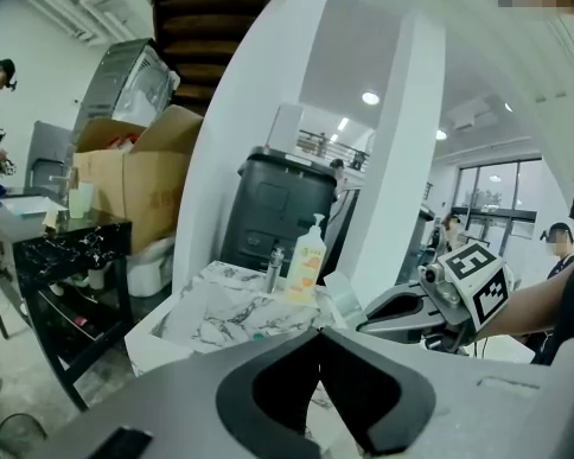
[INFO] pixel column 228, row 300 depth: 0.584 m
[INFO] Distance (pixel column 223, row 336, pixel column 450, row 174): 7.041 m
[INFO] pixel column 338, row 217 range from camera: 1.266 m
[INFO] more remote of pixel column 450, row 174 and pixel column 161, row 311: Pixel column 450, row 174
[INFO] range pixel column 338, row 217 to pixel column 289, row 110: 1.442 m
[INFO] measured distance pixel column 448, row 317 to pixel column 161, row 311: 0.486 m
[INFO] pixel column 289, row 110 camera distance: 1.854 m
